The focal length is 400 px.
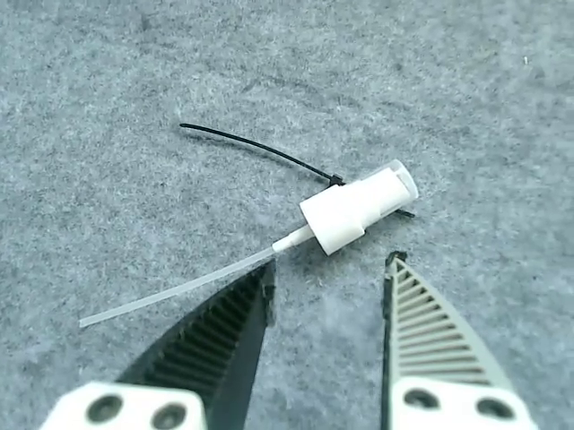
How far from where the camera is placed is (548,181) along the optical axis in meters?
0.156

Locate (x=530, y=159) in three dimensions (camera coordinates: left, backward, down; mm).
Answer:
(-95, -159, -22)

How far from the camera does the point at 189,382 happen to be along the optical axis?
8.5 cm

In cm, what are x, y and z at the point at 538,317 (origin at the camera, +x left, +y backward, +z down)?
(-9.1, -14.6, 3.7)

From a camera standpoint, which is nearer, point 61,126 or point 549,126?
point 549,126

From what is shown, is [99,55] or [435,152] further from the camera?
[99,55]

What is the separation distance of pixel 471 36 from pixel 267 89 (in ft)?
0.297

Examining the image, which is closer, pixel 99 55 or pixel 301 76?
pixel 301 76

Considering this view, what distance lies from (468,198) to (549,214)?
29 mm

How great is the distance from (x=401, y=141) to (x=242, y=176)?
0.069 meters

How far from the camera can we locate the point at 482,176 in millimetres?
160

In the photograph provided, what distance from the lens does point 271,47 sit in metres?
0.190

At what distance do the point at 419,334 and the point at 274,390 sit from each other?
0.081 meters

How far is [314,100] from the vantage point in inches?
7.10

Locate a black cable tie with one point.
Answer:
[252, 144]

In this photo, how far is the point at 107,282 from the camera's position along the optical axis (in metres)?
0.178

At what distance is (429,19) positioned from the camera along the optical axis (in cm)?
18.0

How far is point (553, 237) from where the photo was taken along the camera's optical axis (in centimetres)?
15.1
